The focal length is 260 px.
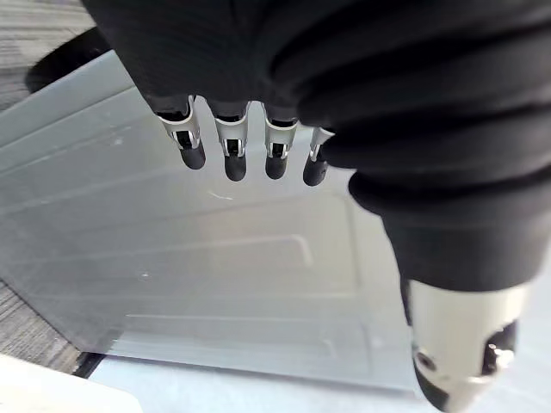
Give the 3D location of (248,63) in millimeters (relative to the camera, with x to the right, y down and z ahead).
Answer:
(-8, -35, 59)

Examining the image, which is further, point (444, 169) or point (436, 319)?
point (436, 319)

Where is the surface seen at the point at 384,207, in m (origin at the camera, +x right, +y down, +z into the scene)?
(0.025, -0.002, 0.063)

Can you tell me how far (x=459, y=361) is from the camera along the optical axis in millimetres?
85

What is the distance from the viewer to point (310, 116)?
0.06 m

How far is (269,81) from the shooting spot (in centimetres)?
6.1

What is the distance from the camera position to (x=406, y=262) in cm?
7.4

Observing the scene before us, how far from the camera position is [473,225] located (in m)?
0.06

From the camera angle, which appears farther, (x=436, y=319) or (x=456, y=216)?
(x=436, y=319)

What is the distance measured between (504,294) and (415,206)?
0.04 metres

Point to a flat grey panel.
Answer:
[214,258]

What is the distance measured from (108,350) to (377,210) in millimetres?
702

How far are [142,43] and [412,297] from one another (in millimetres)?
99

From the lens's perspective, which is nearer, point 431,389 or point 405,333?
point 431,389

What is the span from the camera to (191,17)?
0.168ft

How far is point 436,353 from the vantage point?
0.285 ft

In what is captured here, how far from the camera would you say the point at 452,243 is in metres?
0.06

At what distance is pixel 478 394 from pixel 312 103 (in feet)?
0.38
